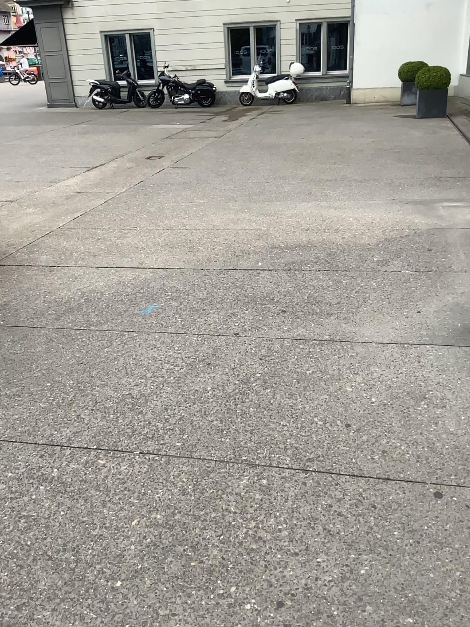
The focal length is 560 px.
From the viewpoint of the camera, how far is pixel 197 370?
9.95 feet

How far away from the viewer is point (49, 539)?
2.03m

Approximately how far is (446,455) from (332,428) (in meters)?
0.48

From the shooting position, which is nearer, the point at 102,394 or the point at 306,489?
the point at 306,489

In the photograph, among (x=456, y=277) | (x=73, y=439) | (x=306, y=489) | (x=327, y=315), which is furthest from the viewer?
(x=456, y=277)

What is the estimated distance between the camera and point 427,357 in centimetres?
298

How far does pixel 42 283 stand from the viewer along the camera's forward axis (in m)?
4.45

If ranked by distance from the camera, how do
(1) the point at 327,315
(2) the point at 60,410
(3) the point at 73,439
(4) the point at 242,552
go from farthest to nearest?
1. (1) the point at 327,315
2. (2) the point at 60,410
3. (3) the point at 73,439
4. (4) the point at 242,552

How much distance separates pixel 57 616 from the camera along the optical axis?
175cm

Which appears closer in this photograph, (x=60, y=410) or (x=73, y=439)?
(x=73, y=439)

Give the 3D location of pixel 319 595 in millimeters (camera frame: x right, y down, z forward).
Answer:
(261, 870, 1749)

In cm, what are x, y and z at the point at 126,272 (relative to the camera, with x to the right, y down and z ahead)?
(-87, -33, 452)

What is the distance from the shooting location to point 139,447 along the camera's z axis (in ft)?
8.09

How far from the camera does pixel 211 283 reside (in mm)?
4189

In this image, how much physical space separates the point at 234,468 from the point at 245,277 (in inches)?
84.2

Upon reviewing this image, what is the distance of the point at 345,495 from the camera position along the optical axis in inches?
83.5

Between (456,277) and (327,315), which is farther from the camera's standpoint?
(456,277)

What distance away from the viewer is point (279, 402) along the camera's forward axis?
107 inches

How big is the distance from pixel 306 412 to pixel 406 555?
86cm

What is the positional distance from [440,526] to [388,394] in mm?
827

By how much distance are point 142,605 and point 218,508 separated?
0.45 m

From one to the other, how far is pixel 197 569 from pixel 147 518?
1.00 feet

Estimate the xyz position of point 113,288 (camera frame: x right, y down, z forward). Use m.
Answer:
(-0.92, -0.19, 4.23)
